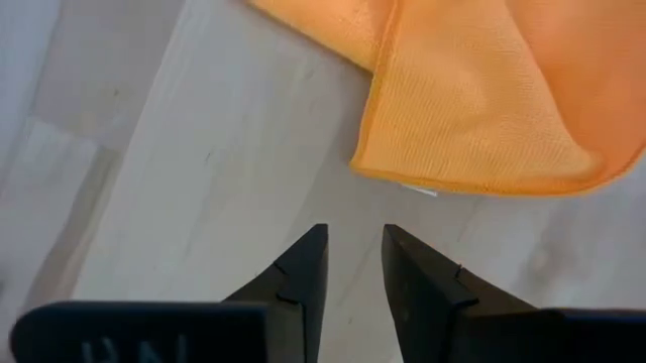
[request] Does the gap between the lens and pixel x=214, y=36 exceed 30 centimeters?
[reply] no
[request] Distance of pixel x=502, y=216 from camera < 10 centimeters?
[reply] no
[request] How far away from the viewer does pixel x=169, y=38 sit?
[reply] 16.0 centimeters
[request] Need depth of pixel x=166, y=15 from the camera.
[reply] 15.8 centimeters
